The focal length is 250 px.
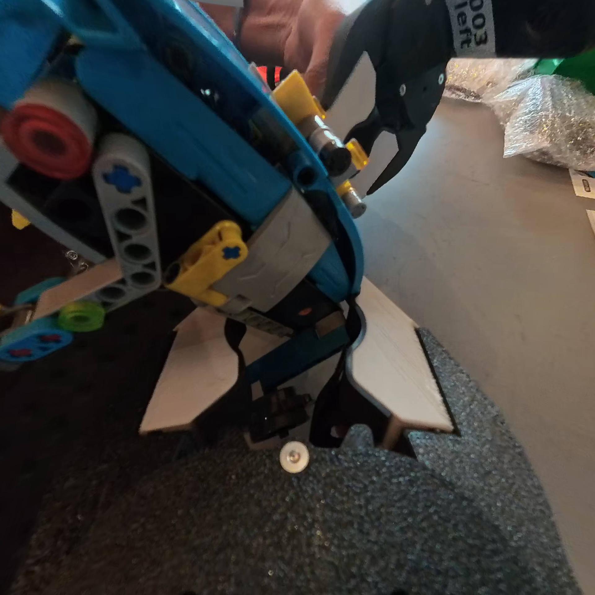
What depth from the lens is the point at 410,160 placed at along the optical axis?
0.299 meters

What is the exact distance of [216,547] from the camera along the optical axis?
0.132 feet

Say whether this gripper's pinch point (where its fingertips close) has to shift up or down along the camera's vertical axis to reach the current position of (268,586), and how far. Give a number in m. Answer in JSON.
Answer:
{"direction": "down", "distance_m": 0.058}

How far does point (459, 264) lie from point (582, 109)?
226mm

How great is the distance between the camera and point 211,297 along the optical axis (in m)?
0.080

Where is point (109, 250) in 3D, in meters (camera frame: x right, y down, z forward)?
(-0.049, -0.012, 0.065)

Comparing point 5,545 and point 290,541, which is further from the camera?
point 5,545

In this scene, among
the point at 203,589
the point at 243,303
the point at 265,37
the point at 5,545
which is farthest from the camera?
the point at 265,37

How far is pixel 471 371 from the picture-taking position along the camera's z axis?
7.00 inches

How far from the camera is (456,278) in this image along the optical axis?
0.216 metres

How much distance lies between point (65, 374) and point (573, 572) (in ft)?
1.009

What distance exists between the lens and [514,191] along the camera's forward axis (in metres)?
0.267

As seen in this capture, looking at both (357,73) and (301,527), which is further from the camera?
(357,73)

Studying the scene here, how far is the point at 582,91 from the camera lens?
0.915 ft

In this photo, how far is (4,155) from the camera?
45 millimetres

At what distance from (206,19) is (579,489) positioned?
0.269 meters

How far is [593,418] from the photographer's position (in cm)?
16.1

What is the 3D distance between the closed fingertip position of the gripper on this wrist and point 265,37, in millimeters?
189

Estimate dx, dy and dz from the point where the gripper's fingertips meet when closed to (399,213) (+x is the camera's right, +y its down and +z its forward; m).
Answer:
(0.105, -0.071, 0.104)

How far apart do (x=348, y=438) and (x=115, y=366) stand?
170 mm

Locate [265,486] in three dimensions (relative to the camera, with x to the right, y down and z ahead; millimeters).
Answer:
(-6, 36, 47)

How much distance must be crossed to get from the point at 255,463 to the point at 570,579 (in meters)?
0.055

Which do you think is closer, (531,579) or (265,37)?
(531,579)

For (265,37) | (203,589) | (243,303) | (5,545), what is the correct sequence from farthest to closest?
(265,37), (5,545), (243,303), (203,589)

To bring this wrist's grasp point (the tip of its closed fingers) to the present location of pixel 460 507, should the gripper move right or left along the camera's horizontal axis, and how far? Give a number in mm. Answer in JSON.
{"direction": "right", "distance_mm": 30}

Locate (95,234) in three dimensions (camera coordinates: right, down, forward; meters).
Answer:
(-0.049, -0.015, 0.060)

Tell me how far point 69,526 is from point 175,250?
0.060 m
